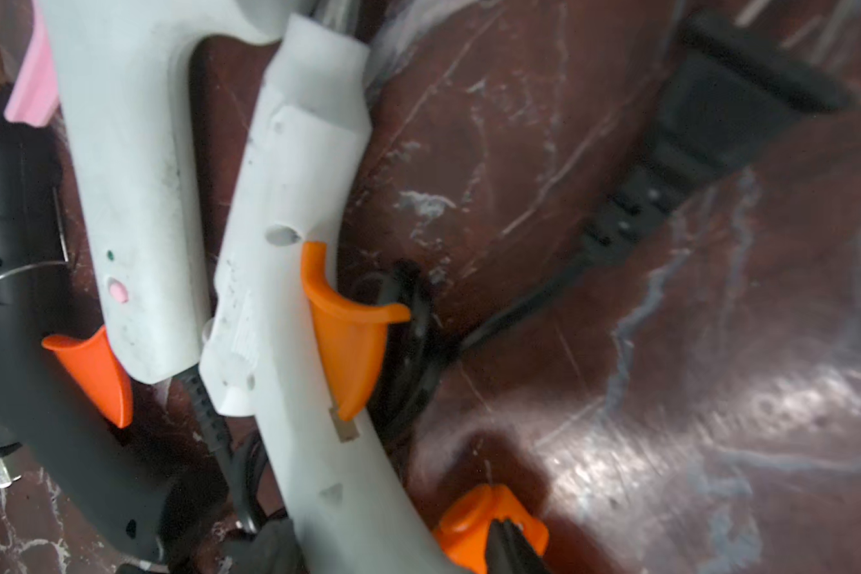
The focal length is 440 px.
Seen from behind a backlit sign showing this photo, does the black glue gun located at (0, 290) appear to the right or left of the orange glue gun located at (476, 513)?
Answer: right
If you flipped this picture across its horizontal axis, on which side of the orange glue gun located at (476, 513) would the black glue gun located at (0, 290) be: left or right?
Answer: left
